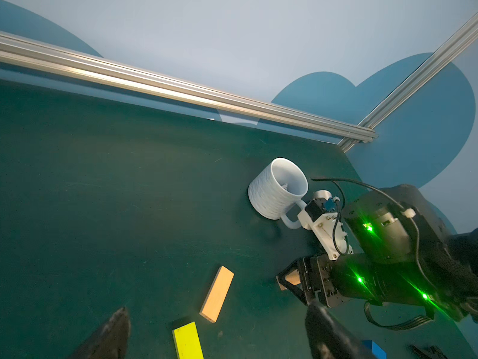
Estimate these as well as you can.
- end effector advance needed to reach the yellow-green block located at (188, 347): 9 centimetres
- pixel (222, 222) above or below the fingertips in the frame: above
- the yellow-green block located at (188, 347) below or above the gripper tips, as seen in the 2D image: below
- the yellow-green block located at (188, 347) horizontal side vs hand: left
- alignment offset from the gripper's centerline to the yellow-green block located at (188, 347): 4 centimetres to the left; 19 centimetres down
